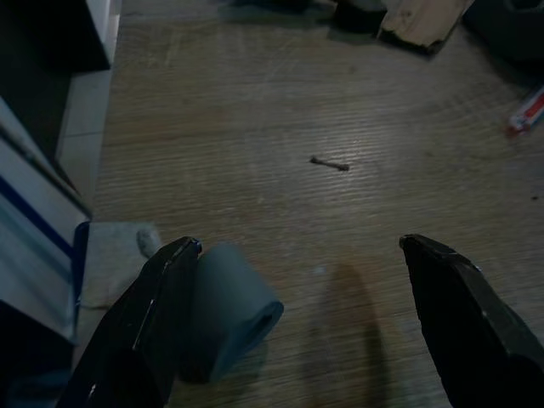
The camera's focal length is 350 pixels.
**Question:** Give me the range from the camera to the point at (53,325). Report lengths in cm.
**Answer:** 68.3 cm

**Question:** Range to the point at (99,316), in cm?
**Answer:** 10.7 cm

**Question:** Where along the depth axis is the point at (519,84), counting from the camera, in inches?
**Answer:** 7.8 in

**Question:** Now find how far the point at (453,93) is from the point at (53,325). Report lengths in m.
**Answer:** 0.787 m

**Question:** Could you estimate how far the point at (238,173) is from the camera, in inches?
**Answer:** 5.7 in

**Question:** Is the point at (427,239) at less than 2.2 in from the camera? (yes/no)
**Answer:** No

